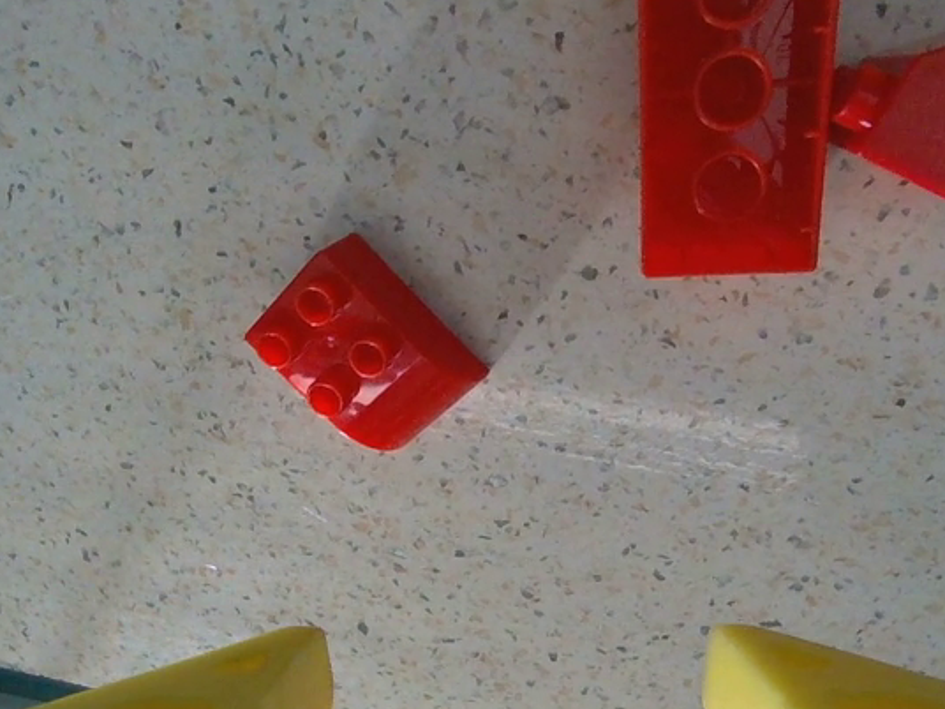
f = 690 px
Operator: After rotating the photo 90 degrees counterclockwise, is the red sloped brick at x=364, y=344 lower or higher than the long red brick at x=730, y=124?
Robot: Lower
Operator: To swap the red sloped brick at x=364, y=344 and the long red brick at x=730, y=124, which way should someone at the camera slide the long red brick at x=730, y=124, left or right?
Robot: Left
Operator: If the items were numbered upward starting from the bottom of the picture, which of the red sloped brick at x=364, y=344 or the long red brick at x=730, y=124 gets the smaller number?
Robot: The red sloped brick
Operator: Trimming the image upward from its lower edge, which of the red sloped brick at x=364, y=344 or the long red brick at x=730, y=124 is the first to be trimmed off?
Robot: The red sloped brick
